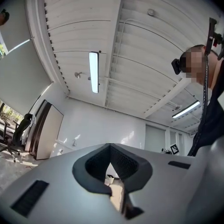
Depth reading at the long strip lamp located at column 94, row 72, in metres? about 1.41m
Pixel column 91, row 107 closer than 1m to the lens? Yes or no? no
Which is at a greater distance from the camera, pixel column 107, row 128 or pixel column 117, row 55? pixel column 107, row 128
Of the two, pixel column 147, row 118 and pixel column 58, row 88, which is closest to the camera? pixel column 58, row 88
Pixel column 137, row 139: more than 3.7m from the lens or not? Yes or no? no
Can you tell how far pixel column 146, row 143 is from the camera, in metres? about 2.76m
